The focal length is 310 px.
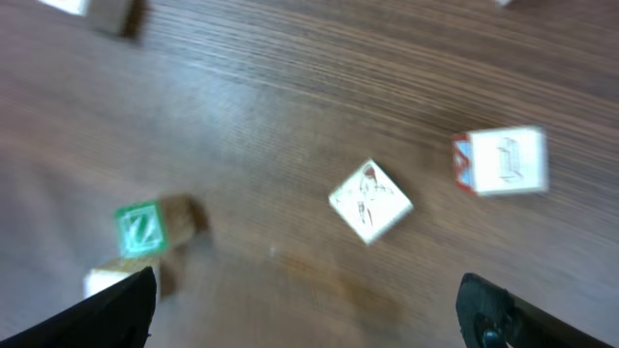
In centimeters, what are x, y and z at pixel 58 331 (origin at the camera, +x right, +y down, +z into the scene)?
(-4.8, 3.0, 6.0)

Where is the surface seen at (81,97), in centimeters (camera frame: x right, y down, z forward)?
(-15.8, -5.3, 21.8)

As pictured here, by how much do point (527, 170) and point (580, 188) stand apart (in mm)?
51

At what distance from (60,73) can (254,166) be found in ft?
0.519

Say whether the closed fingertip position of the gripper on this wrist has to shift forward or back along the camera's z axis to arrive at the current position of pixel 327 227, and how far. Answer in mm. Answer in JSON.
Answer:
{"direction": "forward", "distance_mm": 98}

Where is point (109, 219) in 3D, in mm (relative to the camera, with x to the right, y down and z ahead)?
(-139, 33, 220)

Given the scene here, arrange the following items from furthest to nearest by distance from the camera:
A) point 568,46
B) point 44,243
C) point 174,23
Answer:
point 44,243
point 174,23
point 568,46

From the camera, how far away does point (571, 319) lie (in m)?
0.172

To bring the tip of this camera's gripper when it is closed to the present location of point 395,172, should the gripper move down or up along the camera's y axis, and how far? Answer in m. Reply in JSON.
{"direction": "up", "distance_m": 0.035}

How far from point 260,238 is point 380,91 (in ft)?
0.383

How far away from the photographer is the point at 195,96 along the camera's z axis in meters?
0.203

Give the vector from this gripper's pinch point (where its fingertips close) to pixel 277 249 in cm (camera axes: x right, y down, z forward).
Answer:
(-1.9, 1.4, 10.5)

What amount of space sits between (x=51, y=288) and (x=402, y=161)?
10.53 inches

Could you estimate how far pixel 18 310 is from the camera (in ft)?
0.781

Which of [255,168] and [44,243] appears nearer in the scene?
[255,168]

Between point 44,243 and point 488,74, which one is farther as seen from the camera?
point 44,243

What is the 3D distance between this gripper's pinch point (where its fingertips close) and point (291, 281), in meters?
0.110

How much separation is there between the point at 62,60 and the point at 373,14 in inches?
8.49

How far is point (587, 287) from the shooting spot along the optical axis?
17.0 cm

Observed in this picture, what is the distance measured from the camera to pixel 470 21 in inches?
6.81

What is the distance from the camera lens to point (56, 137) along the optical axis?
0.734 ft

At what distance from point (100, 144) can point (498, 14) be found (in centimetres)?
26.3

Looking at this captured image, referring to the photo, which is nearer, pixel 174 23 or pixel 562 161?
pixel 562 161

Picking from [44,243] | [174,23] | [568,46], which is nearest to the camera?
[568,46]

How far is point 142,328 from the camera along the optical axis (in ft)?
0.289

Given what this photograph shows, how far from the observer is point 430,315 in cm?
18.5

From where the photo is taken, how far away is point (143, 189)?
0.214 metres
